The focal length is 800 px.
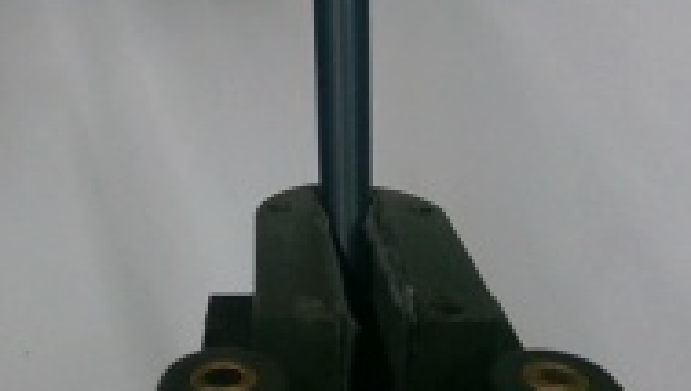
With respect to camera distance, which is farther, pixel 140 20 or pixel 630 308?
pixel 140 20

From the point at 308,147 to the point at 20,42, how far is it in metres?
0.09

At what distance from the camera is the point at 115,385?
0.527ft

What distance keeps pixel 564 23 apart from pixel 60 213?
0.14 meters

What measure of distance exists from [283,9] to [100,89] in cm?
5.5

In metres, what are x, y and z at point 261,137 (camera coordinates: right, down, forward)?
(-0.021, -0.014, 0.196)

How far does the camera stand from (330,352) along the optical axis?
76mm

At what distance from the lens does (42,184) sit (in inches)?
7.28

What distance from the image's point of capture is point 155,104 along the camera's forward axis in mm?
199

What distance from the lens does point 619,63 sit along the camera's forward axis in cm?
21.3

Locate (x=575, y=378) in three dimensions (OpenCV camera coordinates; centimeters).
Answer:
(2.1, 1.7, 7.4)

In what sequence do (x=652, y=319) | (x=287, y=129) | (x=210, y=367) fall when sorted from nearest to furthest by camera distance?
(x=210, y=367) < (x=652, y=319) < (x=287, y=129)

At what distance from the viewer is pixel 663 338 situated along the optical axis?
0.17m

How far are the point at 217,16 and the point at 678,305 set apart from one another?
0.441 ft

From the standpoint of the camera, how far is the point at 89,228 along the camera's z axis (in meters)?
0.18

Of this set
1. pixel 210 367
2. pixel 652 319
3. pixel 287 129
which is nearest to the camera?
pixel 210 367

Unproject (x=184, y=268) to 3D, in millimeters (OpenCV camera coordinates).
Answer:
(-36, 16, 175)

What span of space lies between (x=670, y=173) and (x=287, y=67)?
0.10m

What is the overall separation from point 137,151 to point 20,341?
5.3 centimetres

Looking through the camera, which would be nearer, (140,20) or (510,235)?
(510,235)

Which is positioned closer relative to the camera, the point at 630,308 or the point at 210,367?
the point at 210,367

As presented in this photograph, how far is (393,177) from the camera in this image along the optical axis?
19.1 centimetres

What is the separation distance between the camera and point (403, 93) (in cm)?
20.5
